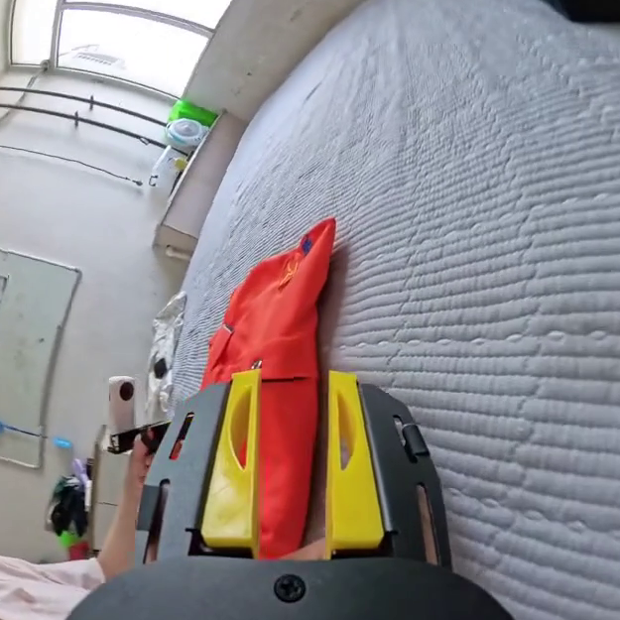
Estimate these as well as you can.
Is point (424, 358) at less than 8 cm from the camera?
No
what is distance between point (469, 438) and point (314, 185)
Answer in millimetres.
roughly 393 mm
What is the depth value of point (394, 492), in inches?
The depth is 2.4 in.
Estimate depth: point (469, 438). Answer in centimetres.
It's about 11.8 cm away.
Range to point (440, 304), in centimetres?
16.5 cm.
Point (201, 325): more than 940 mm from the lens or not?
No
